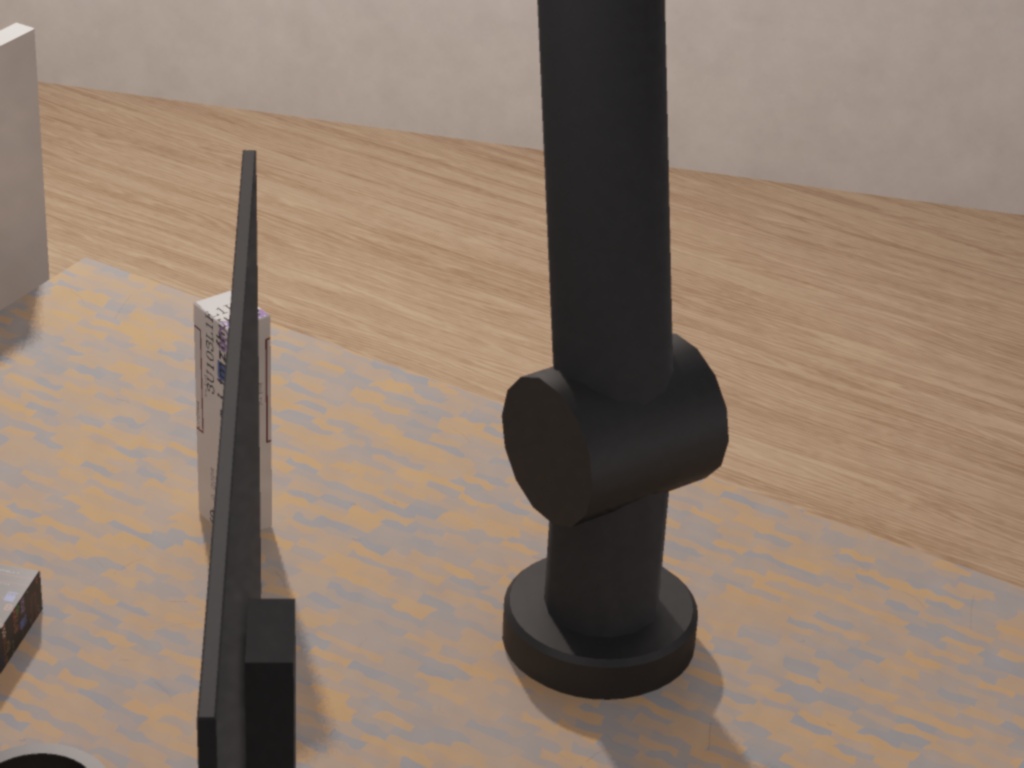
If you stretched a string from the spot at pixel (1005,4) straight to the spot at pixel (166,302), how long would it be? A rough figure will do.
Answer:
6 feet
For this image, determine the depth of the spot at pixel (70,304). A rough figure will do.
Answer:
7 feet
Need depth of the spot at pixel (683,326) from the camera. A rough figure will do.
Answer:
12 feet
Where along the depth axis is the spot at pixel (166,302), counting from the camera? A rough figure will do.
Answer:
7 feet
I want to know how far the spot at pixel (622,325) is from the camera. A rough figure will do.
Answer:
5 feet
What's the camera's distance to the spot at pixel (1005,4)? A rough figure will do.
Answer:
12 feet
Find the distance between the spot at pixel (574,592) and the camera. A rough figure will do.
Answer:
6 feet
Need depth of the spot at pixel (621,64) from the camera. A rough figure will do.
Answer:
5 feet
